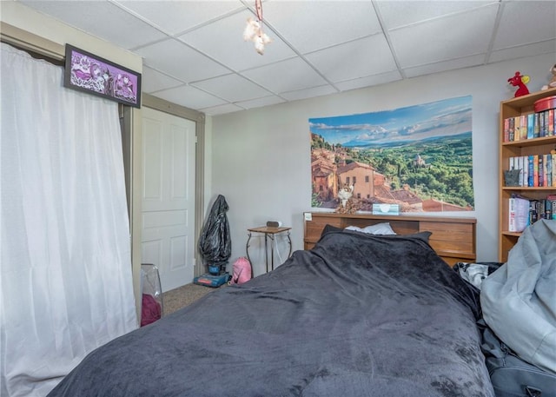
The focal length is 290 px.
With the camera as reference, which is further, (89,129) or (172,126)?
(172,126)

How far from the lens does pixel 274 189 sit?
3.61 meters

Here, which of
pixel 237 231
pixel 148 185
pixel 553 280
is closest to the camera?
pixel 553 280

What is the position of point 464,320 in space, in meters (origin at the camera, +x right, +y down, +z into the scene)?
(0.94, 0.62, 1.44)

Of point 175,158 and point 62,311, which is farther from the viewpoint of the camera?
point 175,158

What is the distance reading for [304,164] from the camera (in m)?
3.41

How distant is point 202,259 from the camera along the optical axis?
400 cm

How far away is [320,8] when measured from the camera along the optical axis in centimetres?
174

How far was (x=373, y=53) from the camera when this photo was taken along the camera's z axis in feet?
7.47

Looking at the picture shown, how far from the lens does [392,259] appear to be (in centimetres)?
216

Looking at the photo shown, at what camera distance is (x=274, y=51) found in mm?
2248

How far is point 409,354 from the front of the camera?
108 cm

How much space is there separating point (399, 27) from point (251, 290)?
2009 mm

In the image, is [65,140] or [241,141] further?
[241,141]

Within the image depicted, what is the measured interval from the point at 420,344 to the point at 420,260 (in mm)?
1033

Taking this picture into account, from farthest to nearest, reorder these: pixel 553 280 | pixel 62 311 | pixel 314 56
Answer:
pixel 314 56
pixel 62 311
pixel 553 280

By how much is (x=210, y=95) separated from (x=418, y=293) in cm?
284

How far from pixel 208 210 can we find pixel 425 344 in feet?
11.1

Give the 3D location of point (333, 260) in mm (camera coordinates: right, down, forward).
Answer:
(449, 502, 2318)

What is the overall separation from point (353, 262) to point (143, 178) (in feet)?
8.08

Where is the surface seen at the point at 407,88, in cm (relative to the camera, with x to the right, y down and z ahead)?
(128, -109, 281)

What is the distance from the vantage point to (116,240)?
7.25 feet

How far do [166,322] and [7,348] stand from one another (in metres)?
1.10
